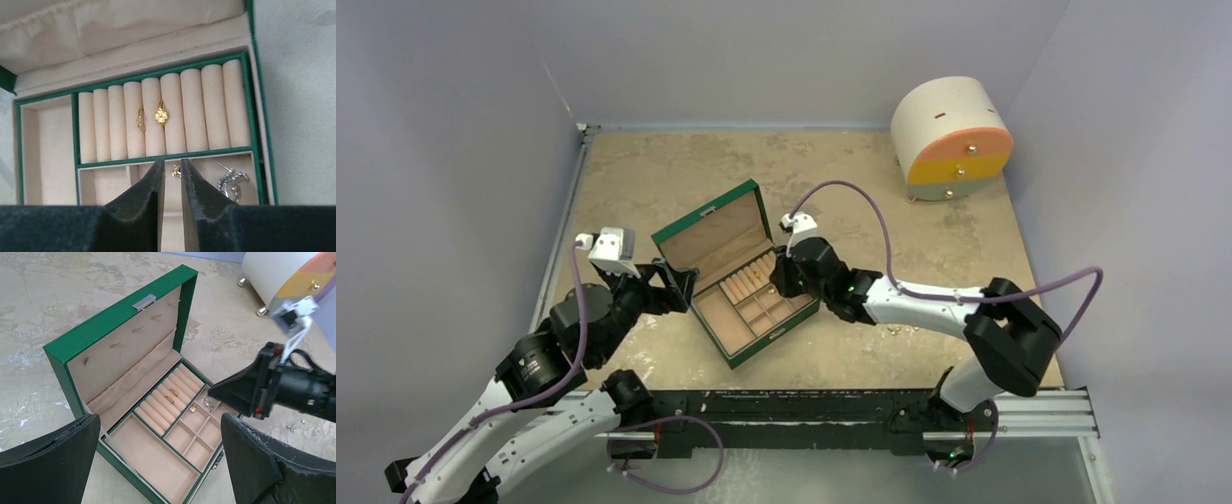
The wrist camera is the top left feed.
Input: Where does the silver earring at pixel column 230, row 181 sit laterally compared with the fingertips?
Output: 42mm right to line up with the silver earring at pixel column 230, row 181.
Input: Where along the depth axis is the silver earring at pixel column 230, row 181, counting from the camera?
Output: Roughly 179mm.
